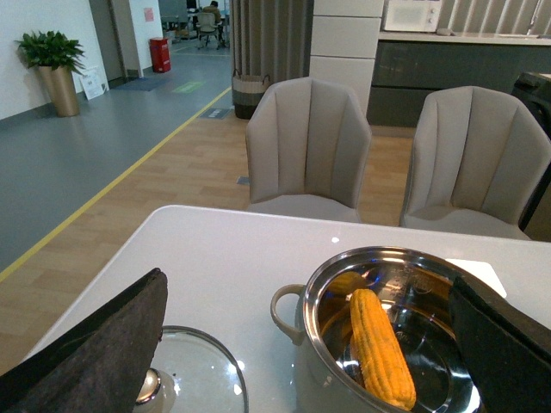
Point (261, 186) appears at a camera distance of 1.44 m.
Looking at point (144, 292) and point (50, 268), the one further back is point (50, 268).
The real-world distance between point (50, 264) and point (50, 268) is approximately 0.04 m.
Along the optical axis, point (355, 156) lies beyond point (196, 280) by 0.69 m.
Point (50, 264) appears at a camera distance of 1.80 m.
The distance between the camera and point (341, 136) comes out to 1.35 m.
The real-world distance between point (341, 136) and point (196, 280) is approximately 0.93 m.
